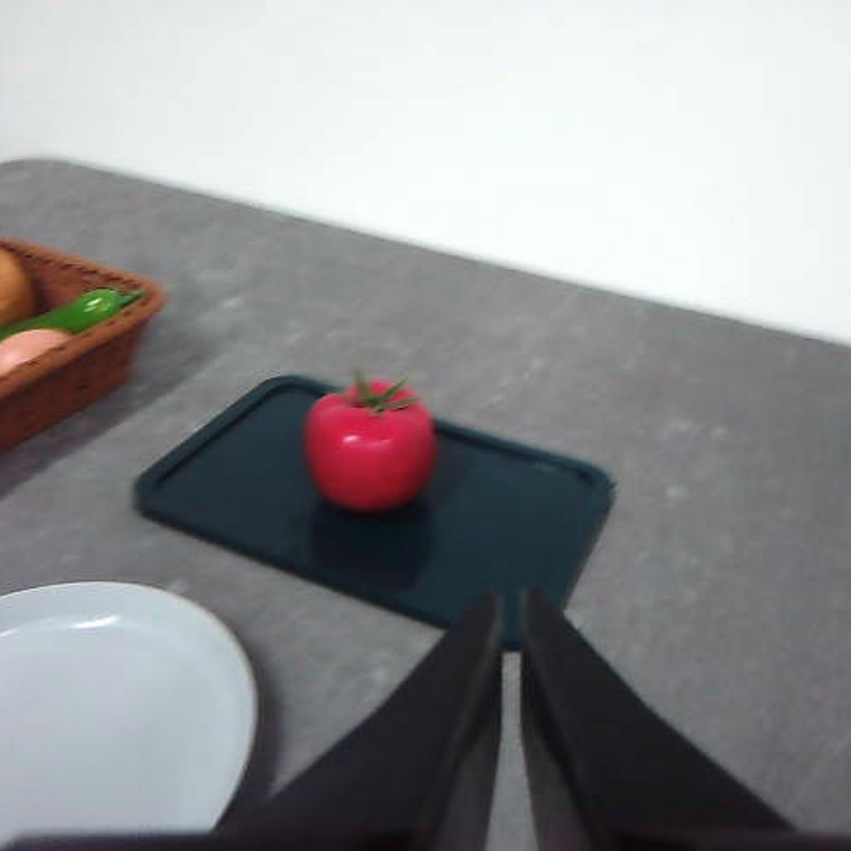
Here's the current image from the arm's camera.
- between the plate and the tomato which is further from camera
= tomato
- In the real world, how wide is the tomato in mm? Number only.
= 75
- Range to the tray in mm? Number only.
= 494
